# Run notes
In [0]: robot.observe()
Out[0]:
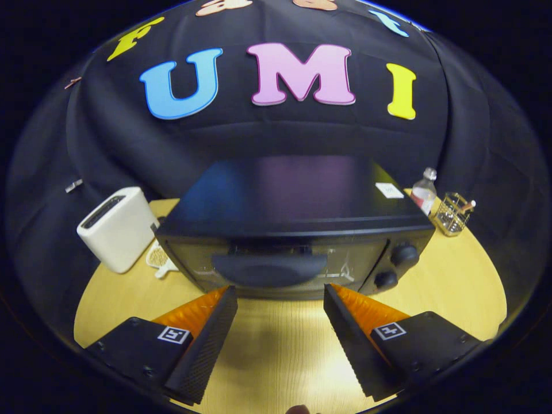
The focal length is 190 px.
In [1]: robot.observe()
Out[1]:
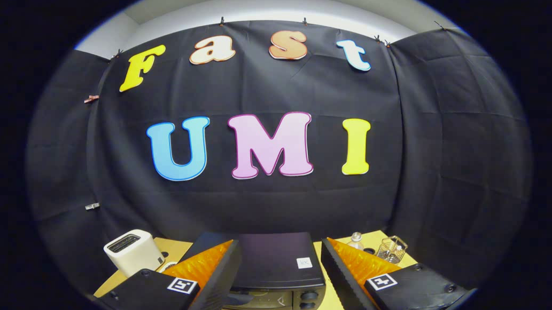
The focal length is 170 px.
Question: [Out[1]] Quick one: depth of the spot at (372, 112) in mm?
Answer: 812

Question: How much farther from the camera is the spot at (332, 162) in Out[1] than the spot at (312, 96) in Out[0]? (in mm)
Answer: 243

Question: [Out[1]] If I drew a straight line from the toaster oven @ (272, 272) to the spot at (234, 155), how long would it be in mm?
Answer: 586

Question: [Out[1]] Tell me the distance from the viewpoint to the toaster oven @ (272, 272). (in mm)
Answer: 273

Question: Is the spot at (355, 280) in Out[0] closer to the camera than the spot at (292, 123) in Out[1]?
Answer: Yes

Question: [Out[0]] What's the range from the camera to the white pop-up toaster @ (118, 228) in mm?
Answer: 327

